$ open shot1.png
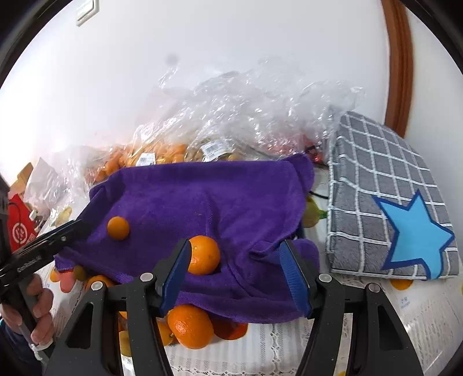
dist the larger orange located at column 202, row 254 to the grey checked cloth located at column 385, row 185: 26.6 centimetres
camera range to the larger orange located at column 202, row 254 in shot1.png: 15.6 centimetres
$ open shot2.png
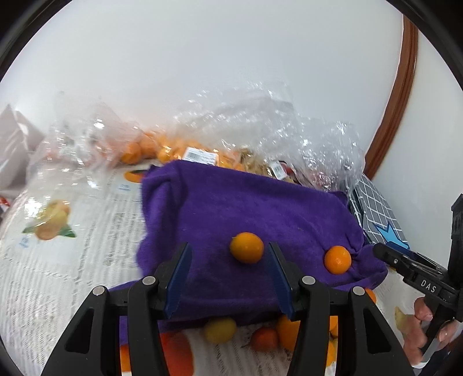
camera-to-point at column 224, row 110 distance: 33.6 centimetres
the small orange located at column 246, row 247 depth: 17.0 centimetres
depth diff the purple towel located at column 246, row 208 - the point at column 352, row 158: -6.4 centimetres
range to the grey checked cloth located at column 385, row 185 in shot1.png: 19.5 centimetres
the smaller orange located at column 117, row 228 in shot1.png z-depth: 20.0 centimetres
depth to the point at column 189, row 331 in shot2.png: 11.4 centimetres
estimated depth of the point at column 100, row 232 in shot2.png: 15.6 centimetres
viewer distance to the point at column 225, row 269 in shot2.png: 17.1 centimetres
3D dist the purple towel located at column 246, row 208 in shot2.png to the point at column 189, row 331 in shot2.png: 18.5 centimetres
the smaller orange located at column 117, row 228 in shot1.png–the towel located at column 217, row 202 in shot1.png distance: 14.4 centimetres
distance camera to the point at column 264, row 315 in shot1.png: 11.2 centimetres
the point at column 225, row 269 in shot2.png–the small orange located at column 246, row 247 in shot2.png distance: 3.1 centimetres
